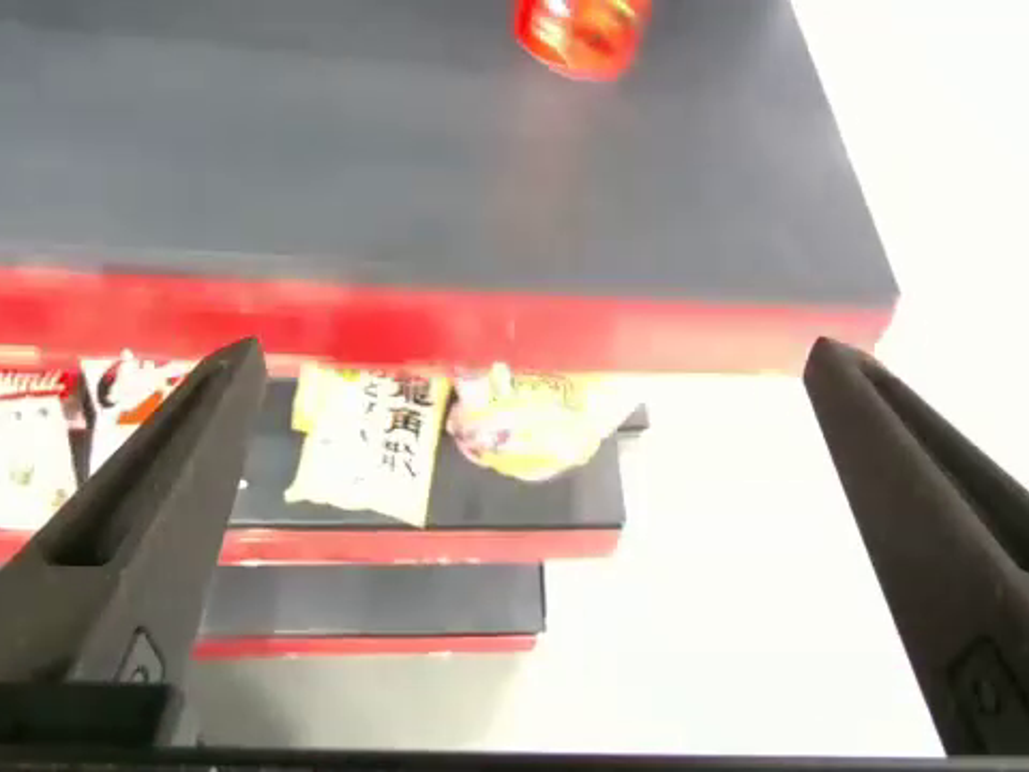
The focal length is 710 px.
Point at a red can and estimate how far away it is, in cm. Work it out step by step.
Location: (582, 33)
Edge pixels: (517, 40), (639, 40)
Span in pixels = 639 − 517 = 122 px
Actual span ≈ 6.5 cm
Distance from the camera = focal length × actual span ÷ span in pixels = 710 × 6.5 ÷ 122 = 37.8 cm
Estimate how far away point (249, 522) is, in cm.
66.2
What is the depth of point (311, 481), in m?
0.668
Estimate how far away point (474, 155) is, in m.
0.347
